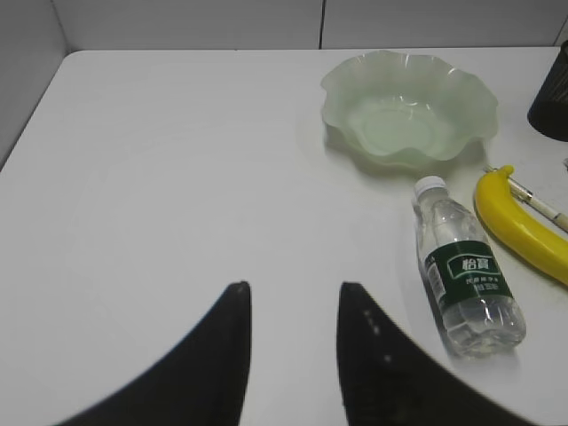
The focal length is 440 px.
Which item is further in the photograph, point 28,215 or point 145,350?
point 28,215

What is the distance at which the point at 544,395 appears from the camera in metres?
0.340

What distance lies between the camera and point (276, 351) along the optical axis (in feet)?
1.171

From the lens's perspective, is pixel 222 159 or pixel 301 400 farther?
pixel 222 159

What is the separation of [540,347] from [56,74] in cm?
67.5

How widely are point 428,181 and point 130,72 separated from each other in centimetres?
45.2

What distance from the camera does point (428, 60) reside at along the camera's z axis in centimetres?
58.8

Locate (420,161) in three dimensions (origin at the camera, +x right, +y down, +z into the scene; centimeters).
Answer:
(15.2, -3.9, 48.7)

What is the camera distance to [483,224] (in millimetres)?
456

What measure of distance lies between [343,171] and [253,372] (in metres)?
0.250

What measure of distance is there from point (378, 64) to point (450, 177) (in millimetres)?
186

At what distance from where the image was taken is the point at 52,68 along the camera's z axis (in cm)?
63.3

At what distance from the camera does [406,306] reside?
1.274 ft

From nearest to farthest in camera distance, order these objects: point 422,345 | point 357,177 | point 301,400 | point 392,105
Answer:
1. point 301,400
2. point 422,345
3. point 357,177
4. point 392,105

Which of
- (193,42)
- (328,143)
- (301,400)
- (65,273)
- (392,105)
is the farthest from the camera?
(193,42)

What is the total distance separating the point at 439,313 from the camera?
1.259 ft

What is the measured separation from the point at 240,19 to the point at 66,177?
34.8 centimetres

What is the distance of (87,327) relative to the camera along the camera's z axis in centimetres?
36.7

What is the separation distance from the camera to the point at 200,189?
18.93 inches

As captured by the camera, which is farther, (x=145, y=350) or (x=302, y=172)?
(x=302, y=172)

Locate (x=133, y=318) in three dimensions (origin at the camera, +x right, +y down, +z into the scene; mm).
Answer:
(-128, 104, 374)

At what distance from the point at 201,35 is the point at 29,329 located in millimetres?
483

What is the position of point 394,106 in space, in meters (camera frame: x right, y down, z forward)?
(0.151, -0.123, 0.598)
